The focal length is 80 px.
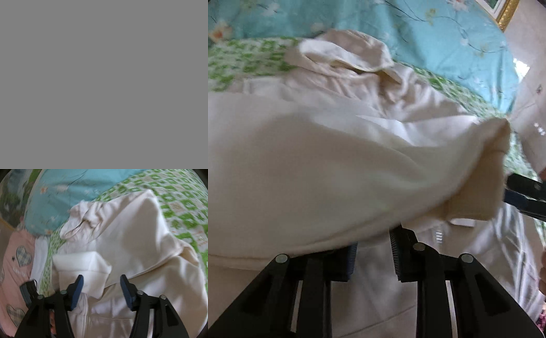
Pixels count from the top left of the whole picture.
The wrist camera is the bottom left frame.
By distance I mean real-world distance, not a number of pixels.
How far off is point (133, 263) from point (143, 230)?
0.217 ft

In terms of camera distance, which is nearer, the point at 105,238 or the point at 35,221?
the point at 105,238

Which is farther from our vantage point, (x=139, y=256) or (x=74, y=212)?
(x=74, y=212)

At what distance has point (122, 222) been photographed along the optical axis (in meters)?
0.213

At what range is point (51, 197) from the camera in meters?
0.332

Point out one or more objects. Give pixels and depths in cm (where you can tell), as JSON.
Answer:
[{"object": "cream hooded sweatshirt", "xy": [136, 241], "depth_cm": 14.6}, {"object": "turquoise floral quilt", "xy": [70, 189], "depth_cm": 31.0}, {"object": "green-checked sheet", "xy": [183, 206]}]

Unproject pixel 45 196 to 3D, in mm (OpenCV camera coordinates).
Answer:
(-343, -344, 317)

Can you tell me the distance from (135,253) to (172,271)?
0.070m

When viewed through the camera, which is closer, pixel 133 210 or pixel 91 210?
pixel 133 210

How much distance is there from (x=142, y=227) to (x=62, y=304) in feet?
0.578

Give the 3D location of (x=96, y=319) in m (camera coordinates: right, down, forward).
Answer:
(-0.016, 0.141, 0.136)

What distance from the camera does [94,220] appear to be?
11.26 inches

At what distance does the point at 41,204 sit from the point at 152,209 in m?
0.598

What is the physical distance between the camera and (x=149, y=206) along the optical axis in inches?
5.94

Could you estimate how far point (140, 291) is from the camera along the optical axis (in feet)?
0.247

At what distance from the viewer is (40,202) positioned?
34.3cm

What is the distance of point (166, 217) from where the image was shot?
5.14 inches

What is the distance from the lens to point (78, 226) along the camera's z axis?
1.092 ft
